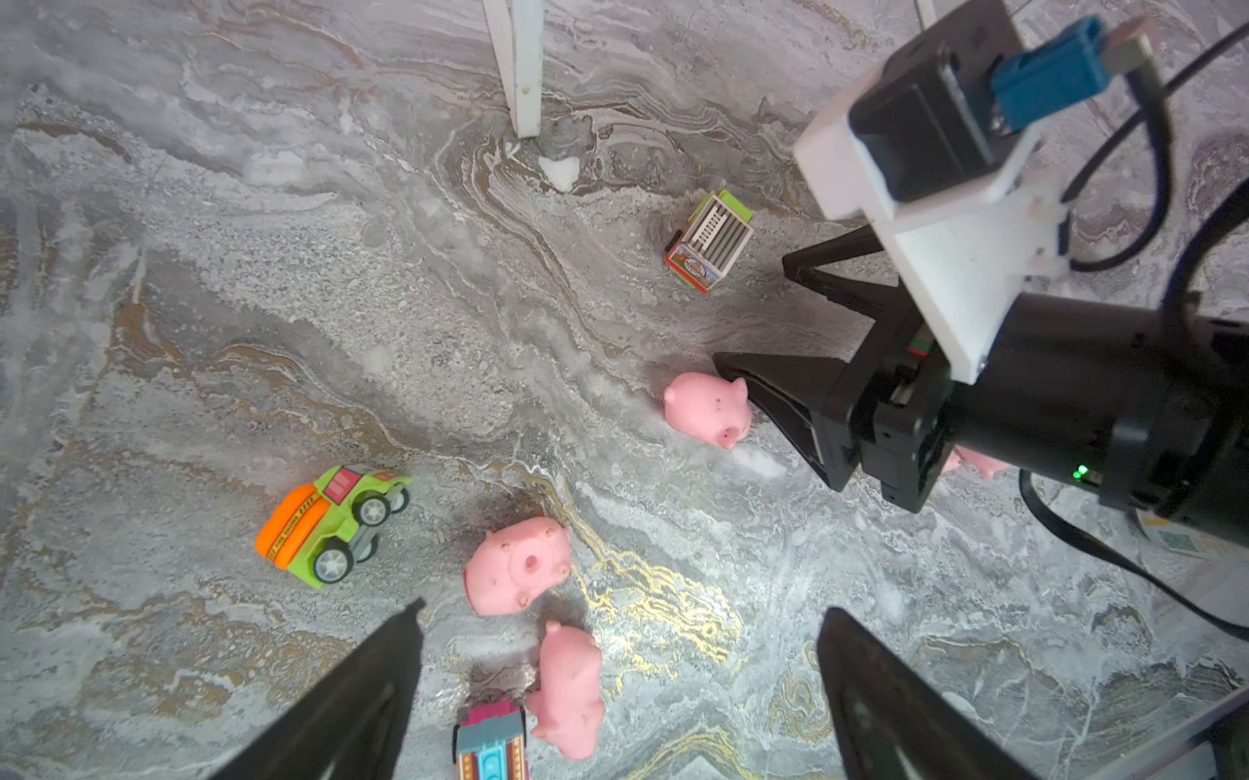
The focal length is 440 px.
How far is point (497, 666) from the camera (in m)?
0.203
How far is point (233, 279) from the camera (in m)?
0.192
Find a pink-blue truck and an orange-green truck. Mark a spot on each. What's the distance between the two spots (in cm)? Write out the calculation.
Pink-blue truck: pixel (492, 742), depth ≈ 17.0 cm
Orange-green truck: pixel (324, 523), depth ≈ 16.9 cm
Gap in the image plane ≈ 10.3 cm
Depth gap = 17.0 - 16.9 = 0.1 cm
Distance = √(gap in the image plane² + depth gap²) = √(10.3² + 0.1²) = 10.3 cm
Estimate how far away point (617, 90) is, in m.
0.240
